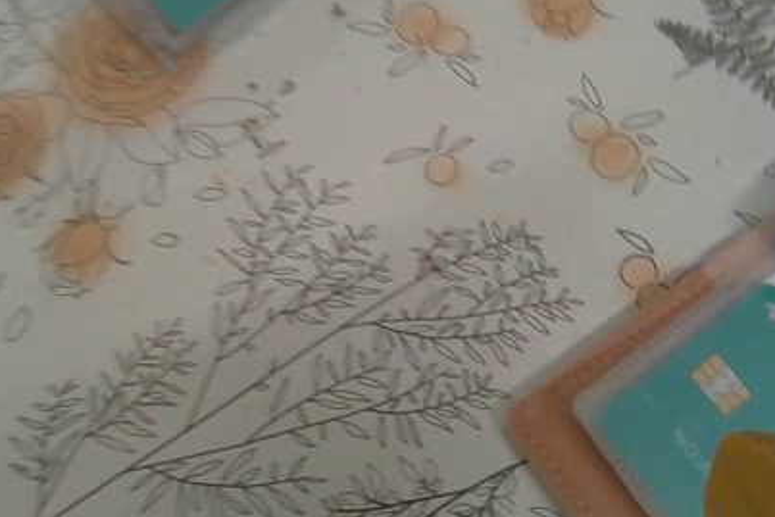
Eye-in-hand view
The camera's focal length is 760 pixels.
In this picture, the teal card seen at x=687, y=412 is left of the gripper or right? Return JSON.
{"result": "right"}

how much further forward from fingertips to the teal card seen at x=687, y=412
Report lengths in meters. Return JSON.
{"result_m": 0.054}

